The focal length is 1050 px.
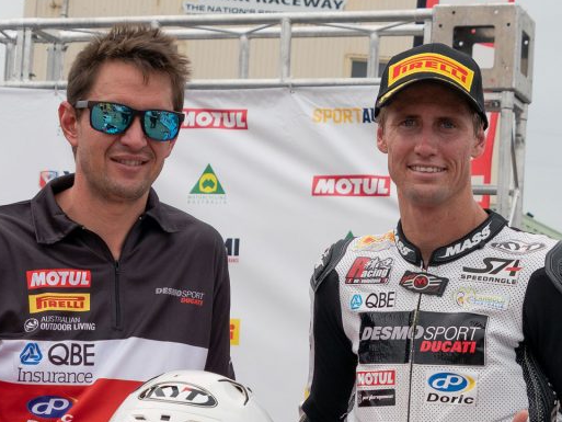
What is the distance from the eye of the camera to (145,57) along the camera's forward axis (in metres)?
2.59

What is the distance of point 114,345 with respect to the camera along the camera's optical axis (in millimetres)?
2540

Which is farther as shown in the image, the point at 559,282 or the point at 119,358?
the point at 119,358

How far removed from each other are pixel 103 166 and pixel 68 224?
165 millimetres

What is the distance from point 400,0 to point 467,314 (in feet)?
65.5

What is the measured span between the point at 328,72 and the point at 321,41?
3.20ft

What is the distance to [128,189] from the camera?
8.39 ft

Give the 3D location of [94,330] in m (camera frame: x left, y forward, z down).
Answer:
(0.45, 2.54, 0.29)

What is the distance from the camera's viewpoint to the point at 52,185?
2.70 m

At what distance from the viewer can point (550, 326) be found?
214cm

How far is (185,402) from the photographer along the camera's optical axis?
7.02 ft

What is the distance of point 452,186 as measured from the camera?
2271 mm

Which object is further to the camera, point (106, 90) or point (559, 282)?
point (106, 90)

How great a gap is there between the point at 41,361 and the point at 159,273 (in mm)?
357

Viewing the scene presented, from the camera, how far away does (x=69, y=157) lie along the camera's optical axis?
6.34 m

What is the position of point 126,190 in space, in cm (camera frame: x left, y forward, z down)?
(37, 255, -5)

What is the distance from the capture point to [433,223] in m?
2.29

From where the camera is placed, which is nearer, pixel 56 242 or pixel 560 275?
pixel 560 275

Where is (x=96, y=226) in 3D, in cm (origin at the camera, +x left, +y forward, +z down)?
(45, 262, 4)

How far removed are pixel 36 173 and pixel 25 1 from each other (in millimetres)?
16770

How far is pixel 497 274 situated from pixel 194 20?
436 centimetres
